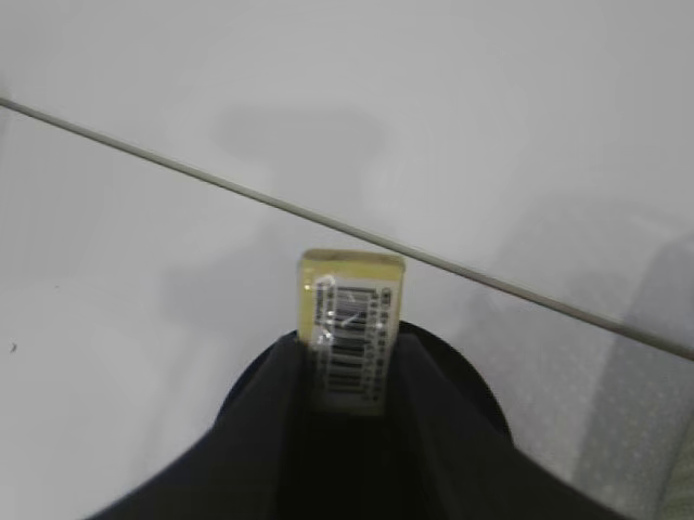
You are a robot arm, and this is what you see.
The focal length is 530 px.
From the camera, how far is pixel (558, 465)? Round it. Tell me briefly.

The camera is 9 in from pixel (558, 465).

Find out if pixel (402, 74) is farther than 10 in from the camera

yep

Find the depth of pixel (151, 145). Round it. Tell me briefly.

12 in, roughly.

Farther one, pixel (230, 158) or pixel (372, 338)? Tell me briefly.

Pixel (230, 158), it's more distant.

